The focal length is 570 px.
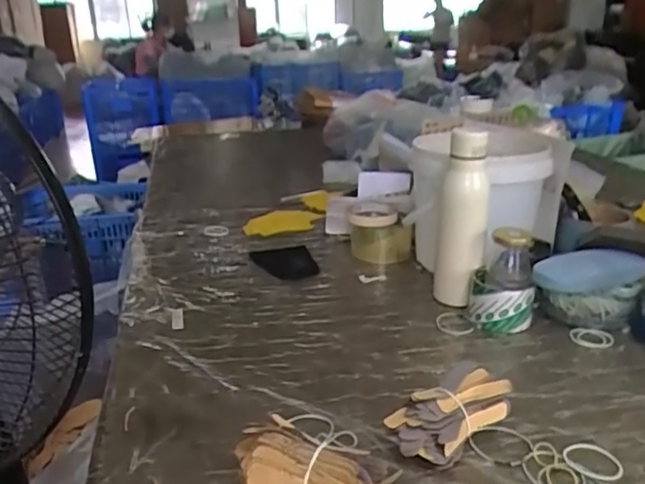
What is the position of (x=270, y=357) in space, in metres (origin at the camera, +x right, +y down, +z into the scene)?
(-0.062, 0.136, 0.674)

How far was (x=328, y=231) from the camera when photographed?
106.3 cm

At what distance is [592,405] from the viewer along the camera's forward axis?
0.594 metres

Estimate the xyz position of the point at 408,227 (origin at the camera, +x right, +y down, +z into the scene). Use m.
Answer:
(0.142, -0.024, 0.942)

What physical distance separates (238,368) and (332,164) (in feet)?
3.086

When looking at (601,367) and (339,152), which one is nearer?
(601,367)

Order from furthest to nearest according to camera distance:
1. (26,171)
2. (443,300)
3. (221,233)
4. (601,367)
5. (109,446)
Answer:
(221,233), (443,300), (601,367), (109,446), (26,171)

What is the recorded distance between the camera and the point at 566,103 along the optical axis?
2.215 m

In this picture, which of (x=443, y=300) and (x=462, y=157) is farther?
(x=443, y=300)

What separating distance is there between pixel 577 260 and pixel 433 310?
197 mm

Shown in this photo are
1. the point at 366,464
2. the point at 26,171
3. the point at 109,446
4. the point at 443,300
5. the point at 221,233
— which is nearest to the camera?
the point at 26,171

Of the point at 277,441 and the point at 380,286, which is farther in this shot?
the point at 380,286

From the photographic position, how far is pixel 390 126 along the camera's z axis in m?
1.490

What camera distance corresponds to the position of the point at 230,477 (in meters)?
0.494

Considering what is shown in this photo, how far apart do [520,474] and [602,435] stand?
0.109 m

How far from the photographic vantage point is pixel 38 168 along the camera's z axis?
0.383 metres

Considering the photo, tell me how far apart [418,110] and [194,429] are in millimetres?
1205

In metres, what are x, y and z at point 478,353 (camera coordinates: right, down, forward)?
(0.186, 0.133, 0.679)

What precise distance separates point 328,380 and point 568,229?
1.469 ft

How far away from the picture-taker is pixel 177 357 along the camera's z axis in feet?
2.202

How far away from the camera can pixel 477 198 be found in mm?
756

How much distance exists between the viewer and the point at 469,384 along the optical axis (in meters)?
0.547

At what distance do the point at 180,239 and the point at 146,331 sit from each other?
1.172 feet
